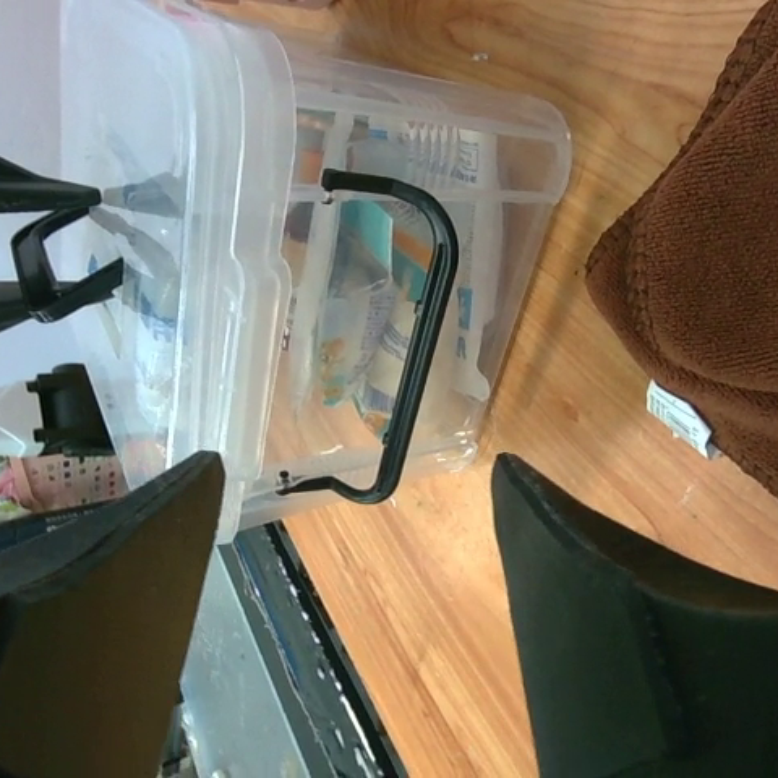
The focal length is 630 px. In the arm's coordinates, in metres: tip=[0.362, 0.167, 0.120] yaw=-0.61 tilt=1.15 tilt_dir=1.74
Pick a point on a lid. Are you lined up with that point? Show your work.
Lid: at (177, 106)
Where the gripper would land if lowered straight down: (638, 416)
Offset right in the image ~ -0.039 m
Offset up in the image ~ 0.086 m
Image right, in the arm's axes = (cos(yaw), sin(yaw)) = (cos(-0.61), sin(-0.61)) = (0.820, -0.573)
Image up, in the arm's axes = (-sin(yaw), cos(yaw)) = (0.573, 0.820)
Move = offset right * image right + offset up * image up = -0.039 * (0.820, -0.573) + 0.086 * (0.573, 0.820) = (0.017, 0.093) m
New position = tip + move = (0.362, 0.167) + (0.017, 0.093) = (0.379, 0.260) m
Distance to move = sqrt(0.017**2 + 0.093**2) = 0.095 m
Lined up (within 0.02 m)? 0.095 >= 0.02, so no
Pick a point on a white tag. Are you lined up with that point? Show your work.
White tag: at (666, 406)
Where the gripper would land if lowered straight down: (638, 416)
Offset right in the image ~ 0.016 m
Offset up in the image ~ 0.007 m
Image right, in the arm's axes = (cos(yaw), sin(yaw)) = (cos(-0.61), sin(-0.61)) = (0.820, -0.573)
Image up, in the arm's axes = (-sin(yaw), cos(yaw)) = (0.573, 0.820)
Move = offset right * image right + offset up * image up = 0.016 * (0.820, -0.573) + 0.007 * (0.573, 0.820) = (0.017, -0.003) m
New position = tip + move = (0.362, 0.167) + (0.017, -0.003) = (0.379, 0.164) m
Distance to move = sqrt(0.017**2 + (-0.003)**2) = 0.017 m
Lined up (within 0.02 m)? 0.017 < 0.02, so yes
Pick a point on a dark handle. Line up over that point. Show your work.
Dark handle: at (431, 308)
Where the gripper would land if lowered straight down: (638, 416)
Offset right in the image ~ -0.022 m
Offset up in the image ~ 0.036 m
Image right, in the arm's axes = (cos(yaw), sin(yaw)) = (cos(-0.61), sin(-0.61)) = (0.820, -0.573)
Image up, in the arm's axes = (-sin(yaw), cos(yaw)) = (0.573, 0.820)
Move = offset right * image right + offset up * image up = -0.022 * (0.820, -0.573) + 0.036 * (0.573, 0.820) = (0.003, 0.042) m
New position = tip + move = (0.362, 0.167) + (0.003, 0.042) = (0.365, 0.209) m
Distance to move = sqrt(0.003**2 + 0.042**2) = 0.042 m
Lined up already (within 0.02 m)? 0.042 >= 0.02, so no
